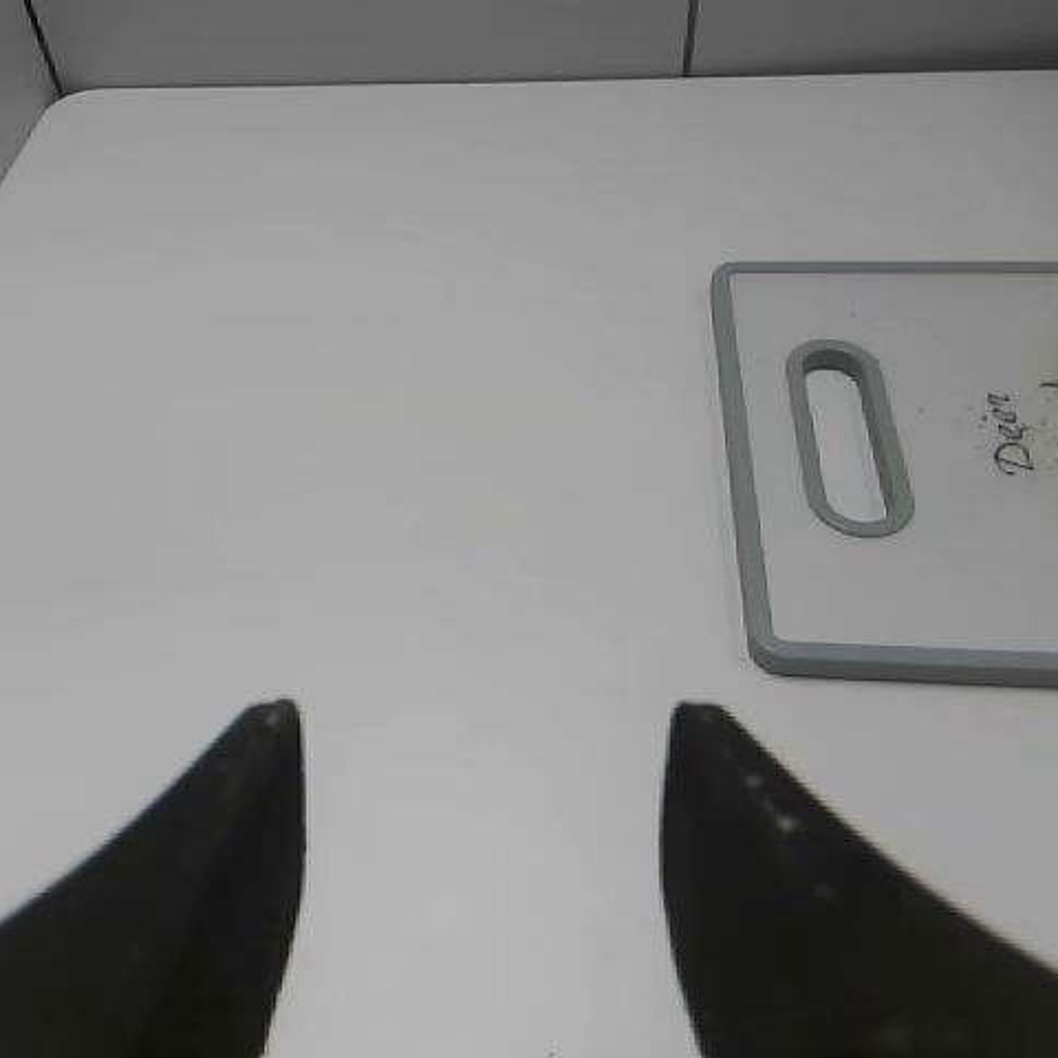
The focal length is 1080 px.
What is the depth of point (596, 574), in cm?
41.9
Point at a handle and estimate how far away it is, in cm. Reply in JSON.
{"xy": [845, 358], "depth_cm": 48.2}
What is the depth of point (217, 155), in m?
0.632
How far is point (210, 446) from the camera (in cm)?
47.7
